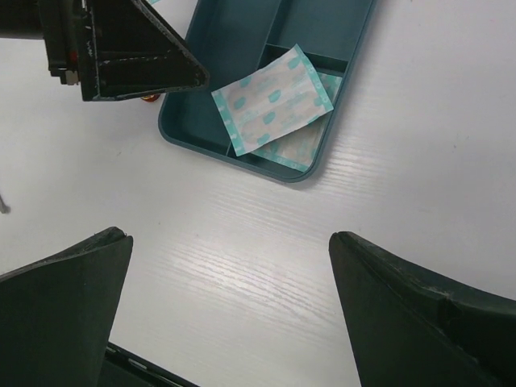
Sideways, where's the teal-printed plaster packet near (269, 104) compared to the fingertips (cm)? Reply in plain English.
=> 3.1 cm right to line up with the teal-printed plaster packet near (269, 104).
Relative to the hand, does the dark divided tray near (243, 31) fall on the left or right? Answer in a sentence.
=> For the dark divided tray near (243, 31), it's right.
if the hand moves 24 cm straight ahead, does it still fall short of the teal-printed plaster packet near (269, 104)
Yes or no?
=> No.
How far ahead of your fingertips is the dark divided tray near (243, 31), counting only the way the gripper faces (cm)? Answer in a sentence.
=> I'd say 25.0 cm.
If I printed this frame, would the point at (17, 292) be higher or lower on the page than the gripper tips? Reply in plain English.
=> The point at (17, 292) is lower in the frame.
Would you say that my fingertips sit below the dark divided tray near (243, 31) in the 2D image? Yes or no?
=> Yes.
